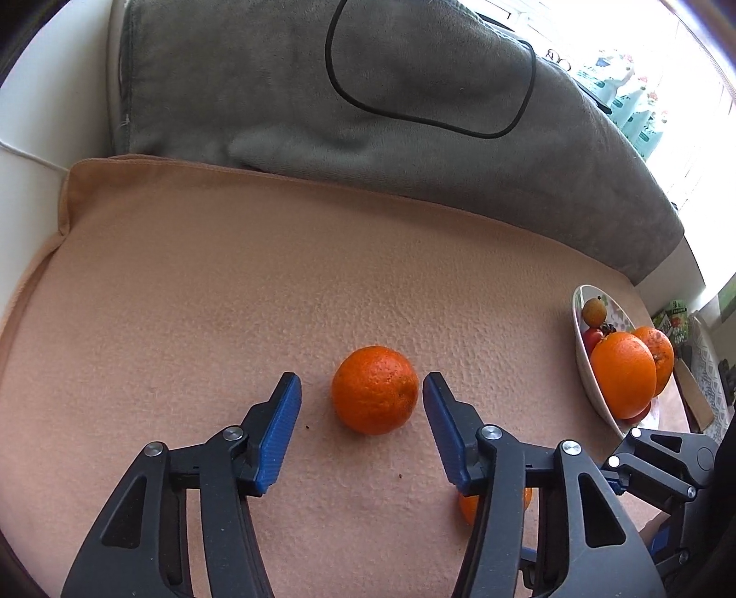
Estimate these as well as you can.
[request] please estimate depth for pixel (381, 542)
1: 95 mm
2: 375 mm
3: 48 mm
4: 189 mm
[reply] 1
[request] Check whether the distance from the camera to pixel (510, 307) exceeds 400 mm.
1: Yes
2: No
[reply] 2
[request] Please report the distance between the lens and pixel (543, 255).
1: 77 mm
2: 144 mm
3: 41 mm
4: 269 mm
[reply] 4
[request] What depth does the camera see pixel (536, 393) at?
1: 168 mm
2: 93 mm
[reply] 1
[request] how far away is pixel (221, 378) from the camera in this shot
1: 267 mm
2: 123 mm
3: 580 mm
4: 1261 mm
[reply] 2
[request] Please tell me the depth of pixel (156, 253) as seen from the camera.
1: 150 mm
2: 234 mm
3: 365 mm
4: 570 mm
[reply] 1
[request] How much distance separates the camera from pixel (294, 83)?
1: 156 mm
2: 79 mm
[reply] 1
